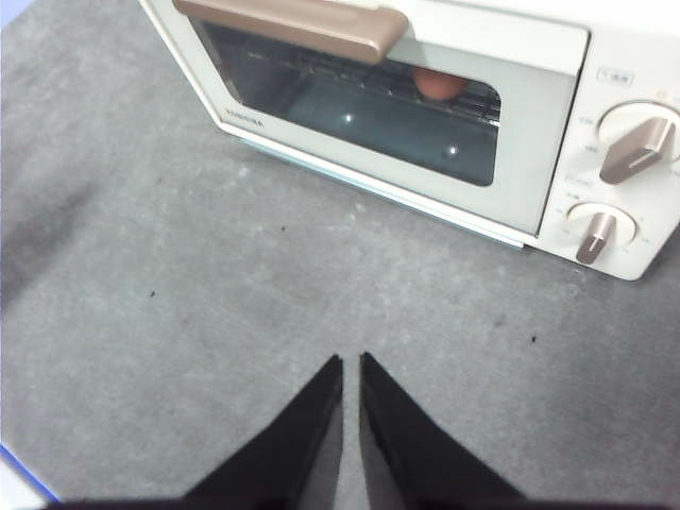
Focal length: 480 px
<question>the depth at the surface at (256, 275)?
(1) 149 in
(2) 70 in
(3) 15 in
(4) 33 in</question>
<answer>3</answer>
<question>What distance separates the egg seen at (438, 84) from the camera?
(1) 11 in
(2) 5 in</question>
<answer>1</answer>
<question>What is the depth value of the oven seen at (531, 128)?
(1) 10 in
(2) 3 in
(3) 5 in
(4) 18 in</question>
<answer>1</answer>
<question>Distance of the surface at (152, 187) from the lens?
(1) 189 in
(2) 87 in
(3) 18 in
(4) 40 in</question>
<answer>3</answer>
